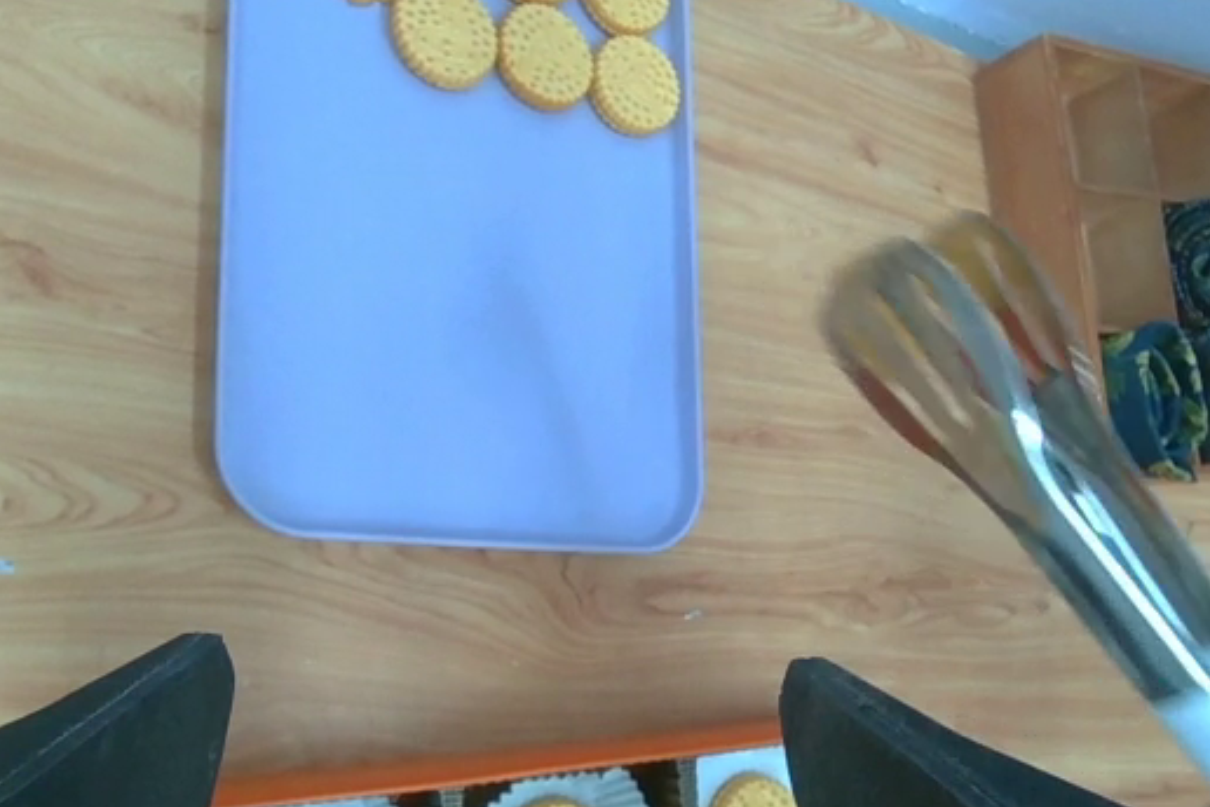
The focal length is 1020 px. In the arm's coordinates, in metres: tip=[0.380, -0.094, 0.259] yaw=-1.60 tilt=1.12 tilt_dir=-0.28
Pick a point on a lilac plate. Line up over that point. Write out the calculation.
Lilac plate: at (458, 409)
Going straight down, the gripper lands at: (190, 697)
Error right in the image ≈ 0.099 m
Error up in the image ≈ 0.122 m
Image right, in the arm's axes = (cos(yaw), sin(yaw)) = (cos(-1.60), sin(-1.60)) = (-0.029, -1.000)
Image up, in the arm's axes = (-sin(yaw), cos(yaw)) = (1.000, -0.029)
Move = error right × image right + error up × image up = 0.099 × (-0.029, -1.000) + 0.122 × (1.000, -0.029) = (0.119, -0.103) m
Target = tip + move = (0.380, -0.094) + (0.119, -0.103) = (0.499, -0.197) m
Length of the move = √(0.119² + (-0.103)²) = 0.157 m
Lined up to begin with (within 0.02 m)? 0.157 ≥ 0.02, so no
